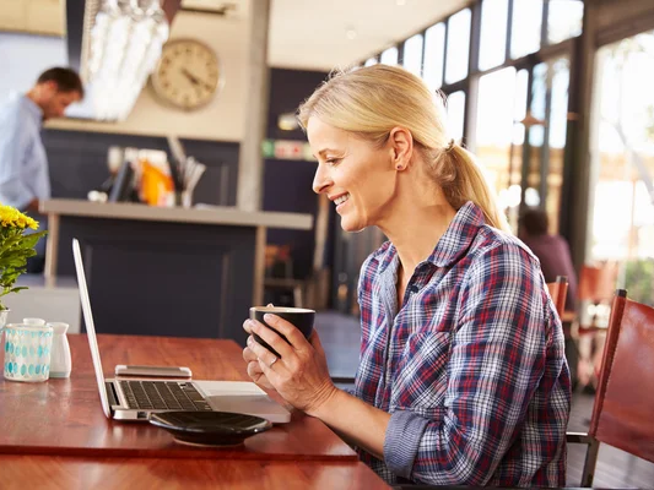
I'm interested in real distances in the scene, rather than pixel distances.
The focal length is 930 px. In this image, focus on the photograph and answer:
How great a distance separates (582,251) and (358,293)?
549 cm

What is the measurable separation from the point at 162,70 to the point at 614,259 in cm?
410

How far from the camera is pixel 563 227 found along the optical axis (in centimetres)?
709

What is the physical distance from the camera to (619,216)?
6651 millimetres

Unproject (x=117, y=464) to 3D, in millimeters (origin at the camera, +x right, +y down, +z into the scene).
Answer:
(-217, 228, 957)

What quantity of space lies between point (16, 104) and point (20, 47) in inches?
118

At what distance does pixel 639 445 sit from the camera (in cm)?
145

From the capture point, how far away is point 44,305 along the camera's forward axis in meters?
3.32

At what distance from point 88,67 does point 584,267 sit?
378 cm

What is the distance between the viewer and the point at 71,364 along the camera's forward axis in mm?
1644

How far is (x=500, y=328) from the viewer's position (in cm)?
129

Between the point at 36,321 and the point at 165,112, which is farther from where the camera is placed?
the point at 165,112

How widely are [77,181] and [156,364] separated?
6492 millimetres

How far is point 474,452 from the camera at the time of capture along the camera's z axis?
125 cm

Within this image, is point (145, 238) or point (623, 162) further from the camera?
point (623, 162)

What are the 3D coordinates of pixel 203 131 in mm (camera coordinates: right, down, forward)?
(-1085, -994, 8100)

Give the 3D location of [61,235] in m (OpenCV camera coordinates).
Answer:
(-1.20, -0.04, 4.19)

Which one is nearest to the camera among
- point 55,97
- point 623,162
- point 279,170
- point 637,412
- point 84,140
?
point 637,412

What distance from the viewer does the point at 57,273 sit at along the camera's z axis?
420cm

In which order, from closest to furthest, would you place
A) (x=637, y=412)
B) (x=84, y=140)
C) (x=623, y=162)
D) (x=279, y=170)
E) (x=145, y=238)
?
(x=637, y=412) < (x=145, y=238) < (x=623, y=162) < (x=84, y=140) < (x=279, y=170)

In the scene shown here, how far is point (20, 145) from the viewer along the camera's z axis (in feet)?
17.0

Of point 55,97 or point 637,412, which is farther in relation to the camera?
point 55,97

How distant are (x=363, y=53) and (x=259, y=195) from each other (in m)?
5.00
